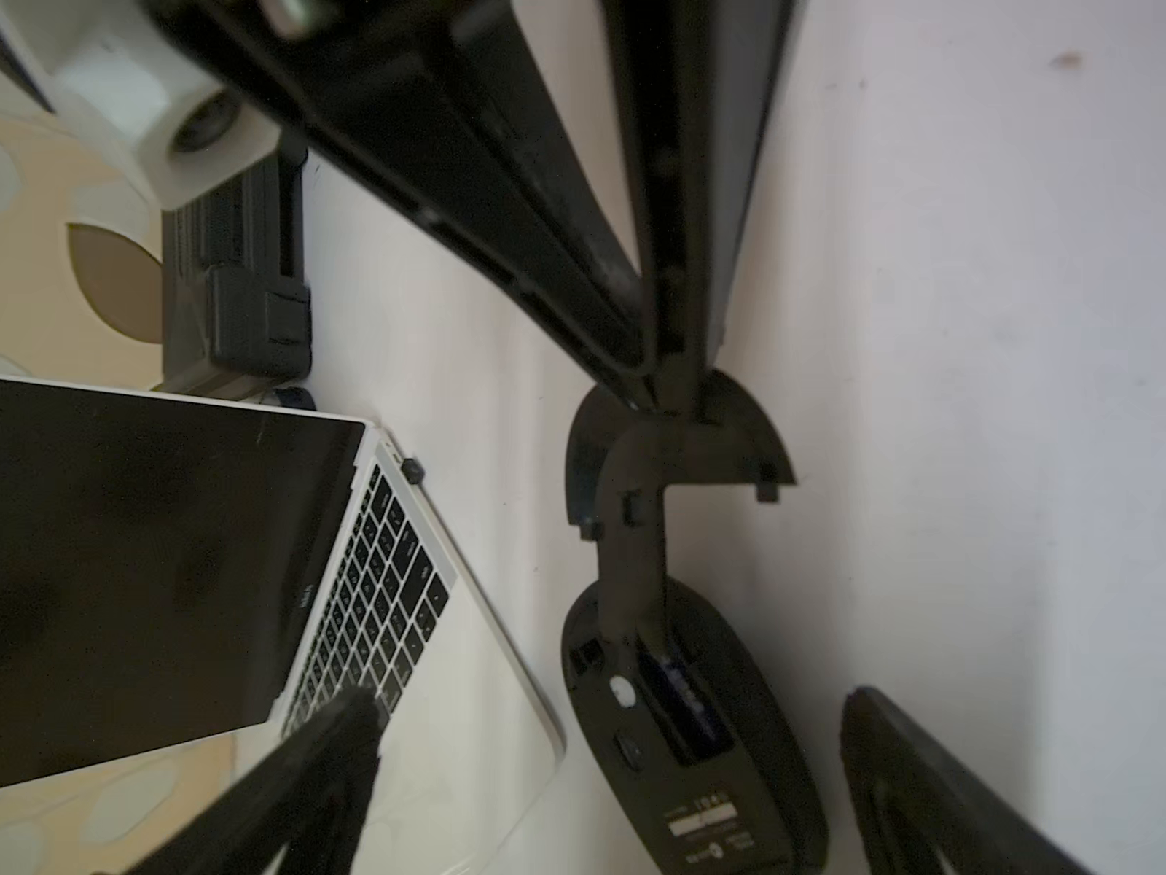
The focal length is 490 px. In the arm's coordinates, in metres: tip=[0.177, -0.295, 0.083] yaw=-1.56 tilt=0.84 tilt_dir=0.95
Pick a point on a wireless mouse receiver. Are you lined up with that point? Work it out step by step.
Wireless mouse receiver: pixel (412, 468)
Spot straight below the gripper: (770, 611)
Error right in the picture ≈ -0.198 m
Error up in the picture ≈ 0.032 m
Picture right, in the arm's axes = (cos(yaw), sin(yaw)) = (cos(-1.56), sin(-1.56)) = (0.011, -1.000)
Picture up, in the arm's axes = (-sin(yaw), cos(yaw)) = (1.000, 0.011)
Move = error right * picture right + error up * picture up = -0.198 * (0.011, -1.000) + 0.032 * (1.000, 0.011) = (0.030, 0.198) m
Target = tip + move = (0.177, -0.295) + (0.030, 0.198) = (0.207, -0.097) m
Distance to move = sqrt(0.030^2 + 0.198^2) = 0.200 m
Lined up (within 0.02 m)? 0.200 >= 0.02, so no
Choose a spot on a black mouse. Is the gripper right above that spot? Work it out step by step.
Black mouse: pixel (678, 720)
Spot straight below the gripper: (770, 611)
Error right in the picture ≈ -0.014 m
Error up in the picture ≈ -0.024 m
Picture right, in the arm's axes = (cos(yaw), sin(yaw)) = (cos(-1.56), sin(-1.56)) = (0.011, -1.000)
Picture up, in the arm's axes = (-sin(yaw), cos(yaw)) = (1.000, 0.011)
Move = error right * picture right + error up * picture up = -0.014 * (0.011, -1.000) + (-0.024) * (1.000, 0.011) = (-0.024, 0.014) m
Target = tip + move = (0.177, -0.295) + (-0.024, 0.014) = (0.153, -0.281) m
Distance to move = sqrt((-0.024)^2 + 0.014^2) = 0.028 m
Lined up (within 0.02 m)? 0.028 >= 0.02, so no
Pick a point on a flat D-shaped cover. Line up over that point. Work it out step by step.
Flat D-shaped cover: pixel (678, 453)
Spot straight below the gripper: (770, 611)
Error right in the picture ≈ 0.003 m
Error up in the picture ≈ 0.047 m
Picture right, in the arm's axes = (cos(yaw), sin(yaw)) = (cos(-1.56), sin(-1.56)) = (0.011, -1.000)
Picture up, in the arm's axes = (-sin(yaw), cos(yaw)) = (1.000, 0.011)
Move = error right * picture right + error up * picture up = 0.003 * (0.011, -1.000) + 0.047 * (1.000, 0.011) = (0.047, -0.002) m
Target = tip + move = (0.177, -0.295) + (0.047, -0.002) = (0.224, -0.297) m
Distance to move = sqrt(0.047^2 + (-0.002)^2) = 0.047 m
Lined up already (within 0.02 m)? 0.047 >= 0.02, so no
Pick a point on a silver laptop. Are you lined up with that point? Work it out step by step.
Silver laptop: pixel (445, 720)
Spot straight below the gripper: (770, 611)
Error right in the picture ≈ -0.170 m
Error up in the picture ≈ -0.089 m
Picture right, in the arm's axes = (cos(yaw), sin(yaw)) = (cos(-1.56), sin(-1.56)) = (0.011, -1.000)
Picture up, in the arm's axes = (-sin(yaw), cos(yaw)) = (1.000, 0.011)
Move = error right * picture right + error up * picture up = -0.170 * (0.011, -1.000) + (-0.089) * (1.000, 0.011) = (-0.091, 0.169) m
Target = tip + move = (0.177, -0.295) + (-0.091, 0.169) = (0.086, -0.126) m
Distance to move = sqrt((-0.091)^2 + 0.169^2) = 0.192 m
Lined up (within 0.02 m)? 0.192 >= 0.02, so no
